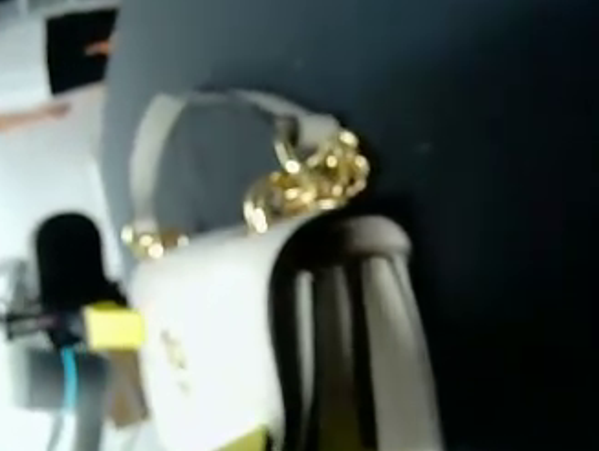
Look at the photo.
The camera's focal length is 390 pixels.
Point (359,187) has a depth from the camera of 4 inches.
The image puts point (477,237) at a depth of 3 inches.
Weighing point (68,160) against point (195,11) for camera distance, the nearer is point (195,11).
